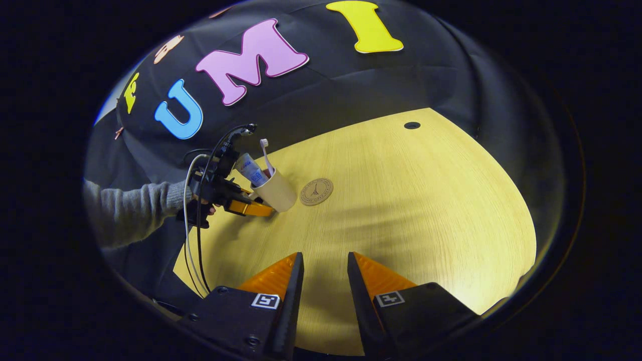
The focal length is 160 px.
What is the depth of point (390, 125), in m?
0.471
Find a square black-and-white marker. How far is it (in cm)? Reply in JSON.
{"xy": [265, 300], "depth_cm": 6.6}
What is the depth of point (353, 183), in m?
0.356
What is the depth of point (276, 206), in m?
0.386
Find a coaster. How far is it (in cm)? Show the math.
Pixel: (316, 191)
Edges: (300, 201), (331, 182)
Size in the image = sqrt((331 - 300)^2 + (201 - 182)^2) = 36 px
Real size: about 9.1 cm
Distance from the camera = focal length * real size / size in the image = 160 * 9.1 / 36 = 40.4 cm
